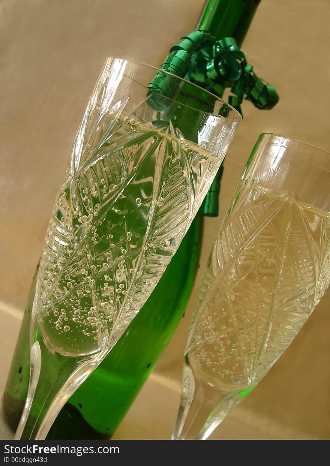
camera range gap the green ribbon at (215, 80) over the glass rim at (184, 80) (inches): 4.4
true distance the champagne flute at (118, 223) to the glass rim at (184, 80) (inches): 2.4
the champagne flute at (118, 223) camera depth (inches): 10.9
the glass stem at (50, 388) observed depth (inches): 11.4
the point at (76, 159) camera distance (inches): 11.4
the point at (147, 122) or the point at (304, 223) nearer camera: point at (147, 122)
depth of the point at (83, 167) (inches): 11.2
